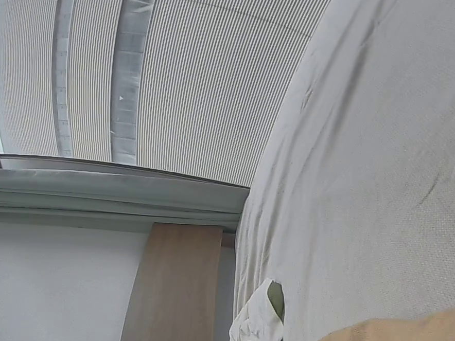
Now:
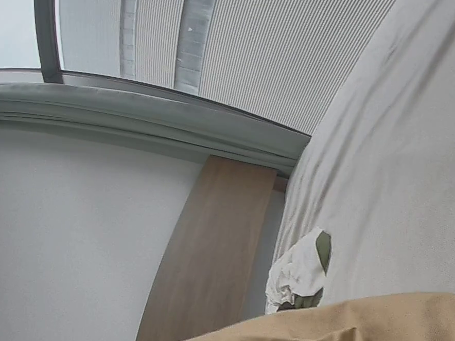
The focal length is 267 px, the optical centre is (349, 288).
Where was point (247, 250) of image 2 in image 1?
[206, 312]
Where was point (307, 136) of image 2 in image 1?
[247, 189]
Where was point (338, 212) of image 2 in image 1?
[284, 259]
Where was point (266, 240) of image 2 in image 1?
[224, 299]
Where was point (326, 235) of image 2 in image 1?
[276, 284]
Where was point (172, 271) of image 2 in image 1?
out of view
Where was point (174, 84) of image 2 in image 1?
[111, 155]
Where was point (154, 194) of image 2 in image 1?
[104, 270]
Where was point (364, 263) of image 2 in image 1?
[315, 306]
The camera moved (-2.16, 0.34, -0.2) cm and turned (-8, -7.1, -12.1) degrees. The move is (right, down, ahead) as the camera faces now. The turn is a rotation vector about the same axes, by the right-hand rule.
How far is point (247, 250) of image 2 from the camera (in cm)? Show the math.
Match in image 1: (206, 312)
Lens distortion: too large to triangulate
Depth: about 116.0 cm
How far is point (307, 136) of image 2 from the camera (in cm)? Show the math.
Match in image 1: (247, 189)
Lens distortion: too large to triangulate
Depth: about 123.7 cm
